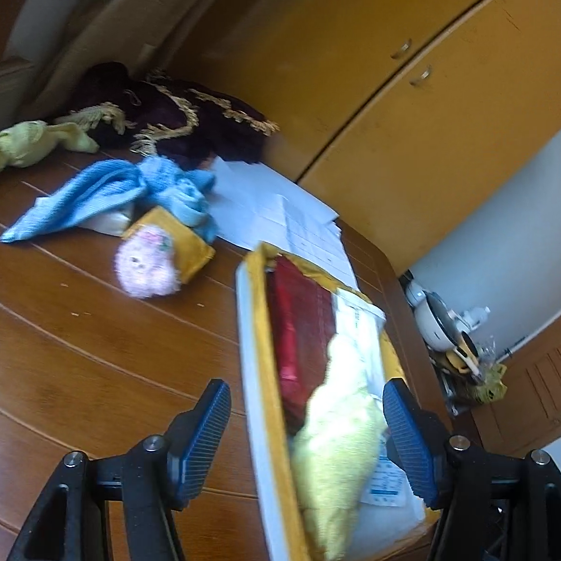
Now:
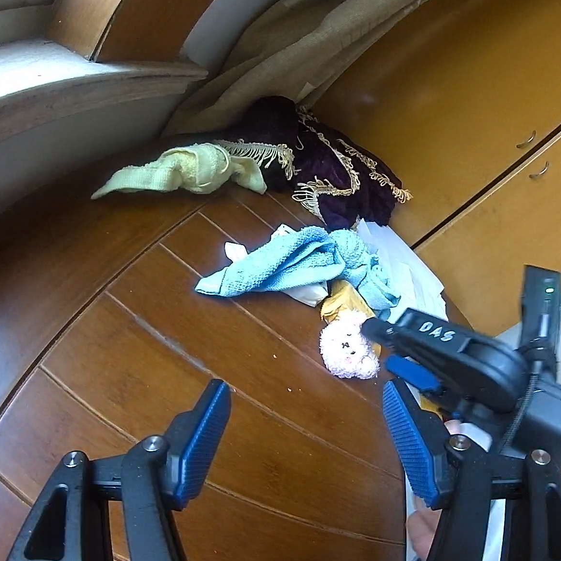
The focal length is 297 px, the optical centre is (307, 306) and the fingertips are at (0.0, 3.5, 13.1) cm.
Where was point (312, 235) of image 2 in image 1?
[106, 167]
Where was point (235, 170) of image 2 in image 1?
[60, 138]
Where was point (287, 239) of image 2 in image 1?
[81, 176]
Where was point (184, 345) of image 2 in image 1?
out of view
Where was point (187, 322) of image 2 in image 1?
out of view
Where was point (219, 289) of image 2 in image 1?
[15, 234]
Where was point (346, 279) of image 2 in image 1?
[158, 204]
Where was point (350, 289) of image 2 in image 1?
[160, 211]
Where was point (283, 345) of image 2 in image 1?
[78, 275]
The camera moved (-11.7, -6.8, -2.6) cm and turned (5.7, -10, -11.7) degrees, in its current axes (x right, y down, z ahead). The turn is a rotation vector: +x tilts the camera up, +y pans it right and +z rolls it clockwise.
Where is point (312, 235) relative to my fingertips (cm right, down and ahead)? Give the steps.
In image 1: (106, 167)
Lens distortion: too large to triangulate
Estimated depth ≈ 25.8 cm
Right of the camera = (x - centre x) · depth / focal length = (312 - 307) · 25.8 / 297 = 0.4 cm
Down from the camera = (y - centre y) · depth / focal length = (235 - 306) · 25.8 / 297 = -6.2 cm
Offset = (right, down, depth) - fingertips = (0.4, -6.2, 25.8) - (0.0, 3.5, 13.1) = (0.4, -9.7, 12.7) cm
Between the fingers? no
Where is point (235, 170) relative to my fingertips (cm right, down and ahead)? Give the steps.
In image 1: (60, 138)
Lens distortion: too large to triangulate
Estimated depth ≈ 28.7 cm
Right of the camera ≈ -7.6 cm
Down from the camera ≈ -14.5 cm
Offset = (right, down, depth) - fingertips = (-7.6, -14.5, 28.7) - (0.0, 3.5, 13.1) = (-7.6, -18.0, 15.6) cm
Between the fingers? no
